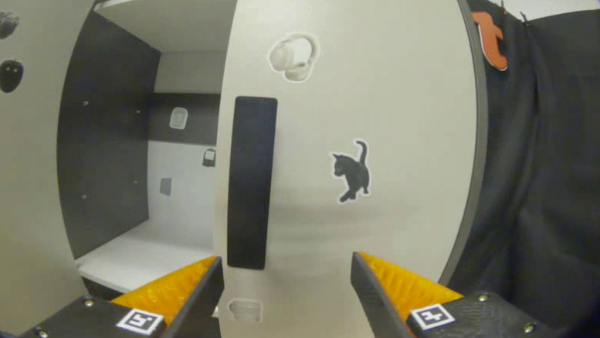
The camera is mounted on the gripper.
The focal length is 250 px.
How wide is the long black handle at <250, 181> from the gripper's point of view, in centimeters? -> 3 cm
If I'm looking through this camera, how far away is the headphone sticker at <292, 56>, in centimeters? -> 19 cm
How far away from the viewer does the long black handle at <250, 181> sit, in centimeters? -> 16 cm
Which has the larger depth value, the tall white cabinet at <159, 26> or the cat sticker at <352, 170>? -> the tall white cabinet
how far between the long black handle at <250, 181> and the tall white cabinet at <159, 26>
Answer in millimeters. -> 390 mm
